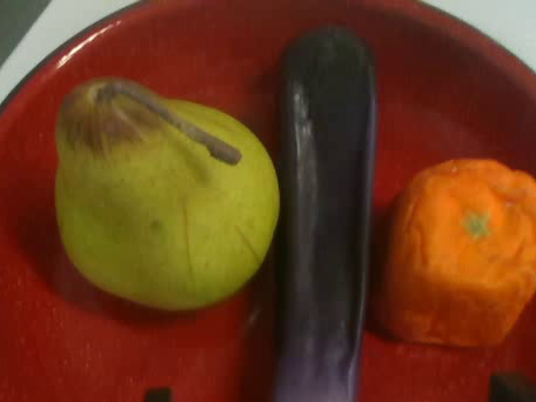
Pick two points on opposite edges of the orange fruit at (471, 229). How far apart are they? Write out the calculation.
True size ~ 6.7 cm
Opposite edges: (451, 346), (484, 159)
Size in pixels = sqrt((484 - 451)**2 + (346 - 159)**2) = 190 px
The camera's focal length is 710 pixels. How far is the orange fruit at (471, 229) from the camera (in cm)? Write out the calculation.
Depth = focal length * true size / size in pixels = 710 * 6.7 / 190 = 25.0 cm
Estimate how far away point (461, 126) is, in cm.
29.3
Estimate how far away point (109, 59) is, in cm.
29.0
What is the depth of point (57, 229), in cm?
28.3
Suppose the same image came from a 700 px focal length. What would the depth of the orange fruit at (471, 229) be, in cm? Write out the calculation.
Depth = focal length * true size / size in pixels = 700 * 6.7 / 190 = 24.7 cm
